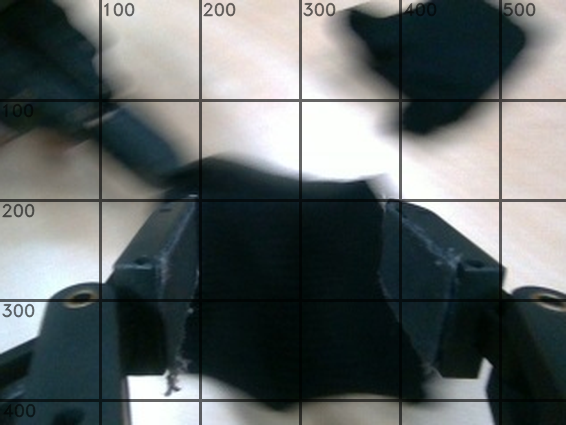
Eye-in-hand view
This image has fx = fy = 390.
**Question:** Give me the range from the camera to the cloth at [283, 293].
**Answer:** About 16.7 cm.

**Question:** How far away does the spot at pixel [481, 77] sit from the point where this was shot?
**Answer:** About 21.1 cm.

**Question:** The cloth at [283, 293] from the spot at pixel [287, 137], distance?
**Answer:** About 9.3 cm.

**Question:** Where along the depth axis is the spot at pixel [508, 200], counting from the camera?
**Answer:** About 19.5 cm.

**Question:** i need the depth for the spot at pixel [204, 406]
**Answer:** About 14.8 cm.

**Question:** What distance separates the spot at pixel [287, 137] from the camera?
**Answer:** About 21.8 cm.

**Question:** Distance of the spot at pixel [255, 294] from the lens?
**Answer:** About 16.7 cm.

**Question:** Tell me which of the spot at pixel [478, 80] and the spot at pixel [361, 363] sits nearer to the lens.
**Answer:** The spot at pixel [361, 363].

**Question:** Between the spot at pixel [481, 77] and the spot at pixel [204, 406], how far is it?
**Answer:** About 21.0 cm.

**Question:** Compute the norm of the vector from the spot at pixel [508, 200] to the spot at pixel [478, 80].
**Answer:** About 6.5 cm.

